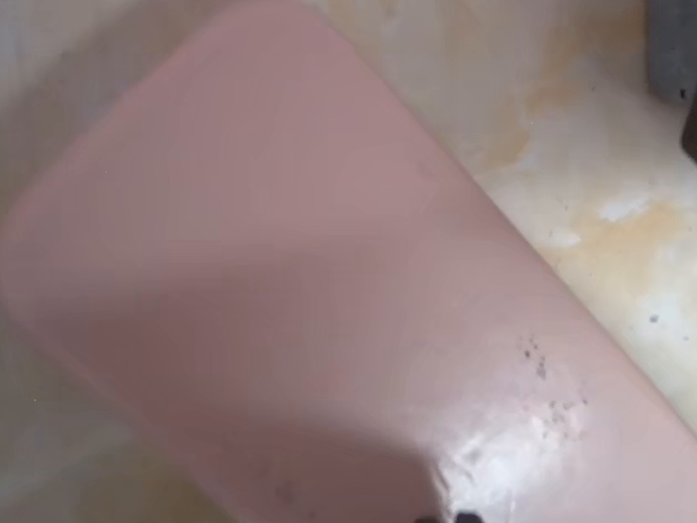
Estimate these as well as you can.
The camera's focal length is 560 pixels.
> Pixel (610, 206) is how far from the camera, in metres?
0.138 m
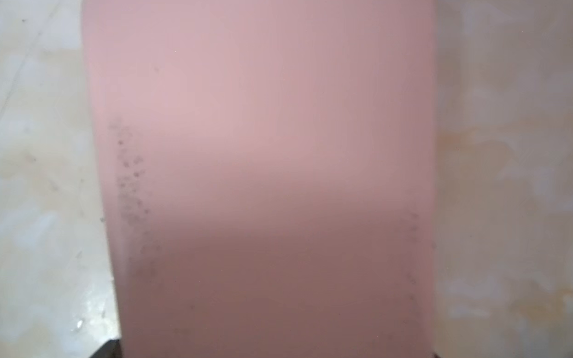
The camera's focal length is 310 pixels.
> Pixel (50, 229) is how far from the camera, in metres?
0.090 m
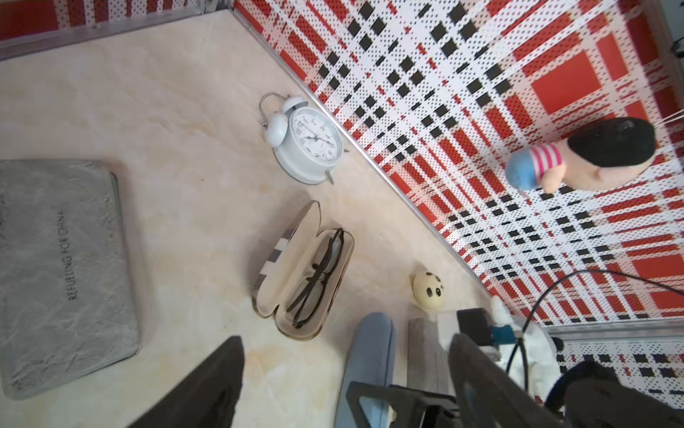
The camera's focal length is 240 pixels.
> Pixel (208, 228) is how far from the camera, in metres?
0.283 m
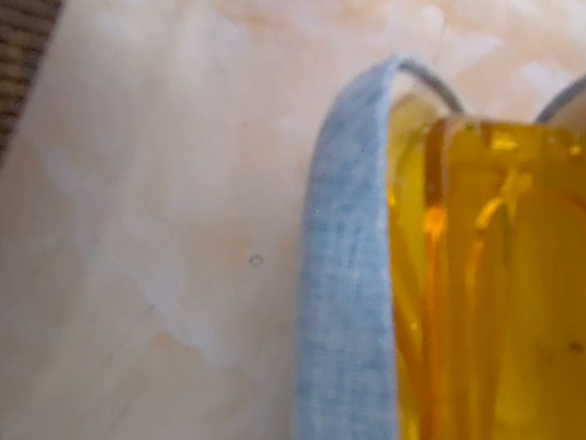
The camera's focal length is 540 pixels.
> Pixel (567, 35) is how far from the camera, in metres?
0.143 m
